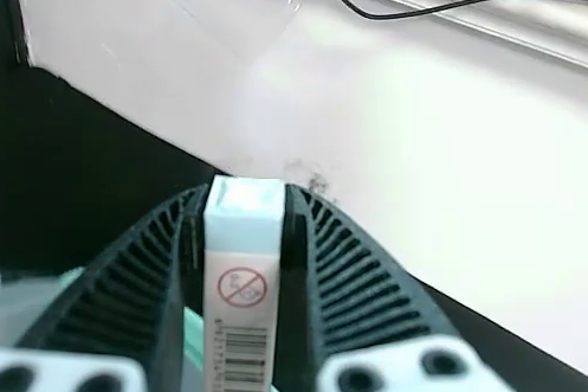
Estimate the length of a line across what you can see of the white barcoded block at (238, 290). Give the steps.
True size ≈ 1.7 cm
Endpoints: (204, 289), (278, 292)
Size in the image = √((278 - 204)² + (292 - 289)²) = 74 px
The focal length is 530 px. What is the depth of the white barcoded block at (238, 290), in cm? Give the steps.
Distance from the camera = focal length · true size / size in the image = 530 · 1.7 / 74 = 12.2 cm
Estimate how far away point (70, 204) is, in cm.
51.3
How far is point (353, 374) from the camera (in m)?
0.075
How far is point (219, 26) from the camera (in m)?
0.464
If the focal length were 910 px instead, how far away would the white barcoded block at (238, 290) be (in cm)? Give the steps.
Distance from the camera = focal length · true size / size in the image = 910 · 1.7 / 74 = 20.9 cm
